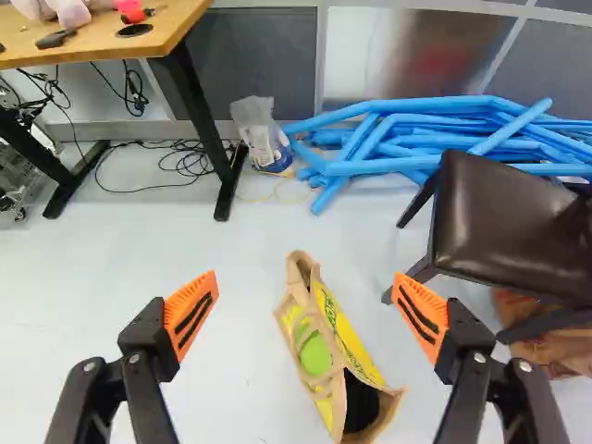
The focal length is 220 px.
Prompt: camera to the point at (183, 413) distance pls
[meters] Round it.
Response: Approximately 0.69 m.

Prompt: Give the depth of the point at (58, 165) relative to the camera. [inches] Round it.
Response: About 41 in from the camera.

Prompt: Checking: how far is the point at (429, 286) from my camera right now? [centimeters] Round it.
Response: Estimated at 90 cm.

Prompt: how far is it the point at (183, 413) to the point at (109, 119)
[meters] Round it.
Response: I'd say 1.54 m.

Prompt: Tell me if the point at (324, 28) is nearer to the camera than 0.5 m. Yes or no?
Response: no

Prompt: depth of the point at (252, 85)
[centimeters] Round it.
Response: The camera is 108 cm from the point at (252, 85).

